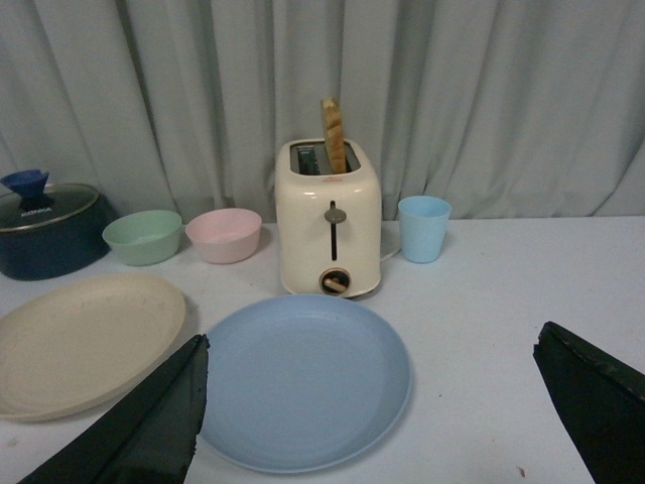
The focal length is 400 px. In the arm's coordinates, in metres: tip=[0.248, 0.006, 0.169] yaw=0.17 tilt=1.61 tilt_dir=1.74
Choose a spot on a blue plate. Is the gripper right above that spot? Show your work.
Blue plate: pixel (303, 378)
Going straight down, the gripper lands: below the image
Gap right in the image ≈ -0.036 m
Gap up in the image ≈ 0.226 m
Image right, in the arm's axes = (cos(yaw), sin(yaw)) = (cos(0.17), sin(0.17)) = (0.986, 0.169)
Image up, in the arm's axes = (-sin(yaw), cos(yaw)) = (-0.169, 0.986)
Move = gap right × image right + gap up × image up = -0.036 × (0.986, 0.169) + 0.226 × (-0.169, 0.986) = (-0.074, 0.217) m
Target = tip + move = (0.248, 0.006) + (-0.074, 0.217) = (0.174, 0.223) m
Distance to move = √((-0.074)² + 0.217²) = 0.229 m
Lined up (within 0.02 m)? 0.229 ≥ 0.02, so no
